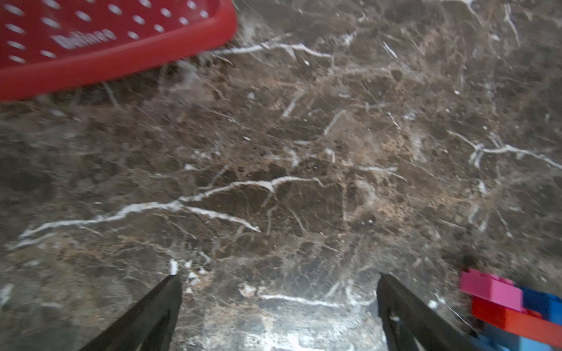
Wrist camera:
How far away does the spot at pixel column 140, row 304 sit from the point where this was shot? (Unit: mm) 74 millimeters
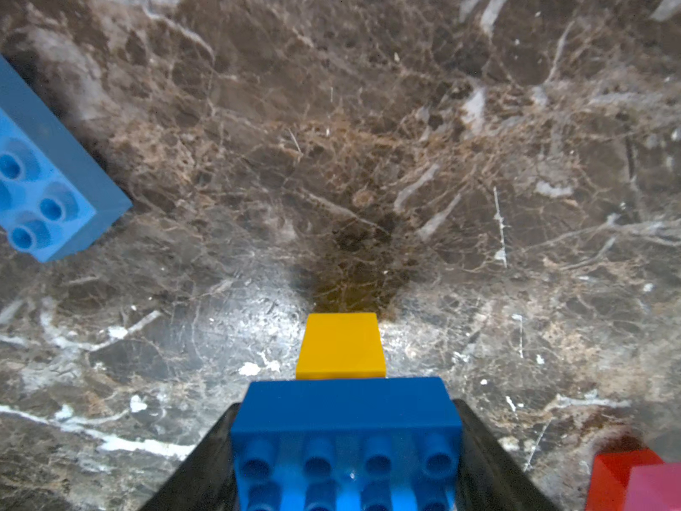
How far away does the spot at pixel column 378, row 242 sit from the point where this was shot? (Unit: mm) 125 millimeters
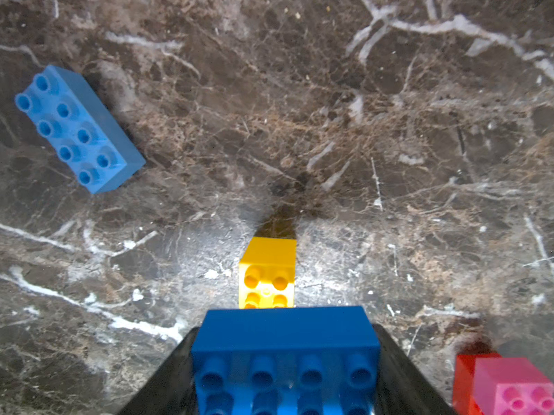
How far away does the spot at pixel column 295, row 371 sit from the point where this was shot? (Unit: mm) 79 millimeters
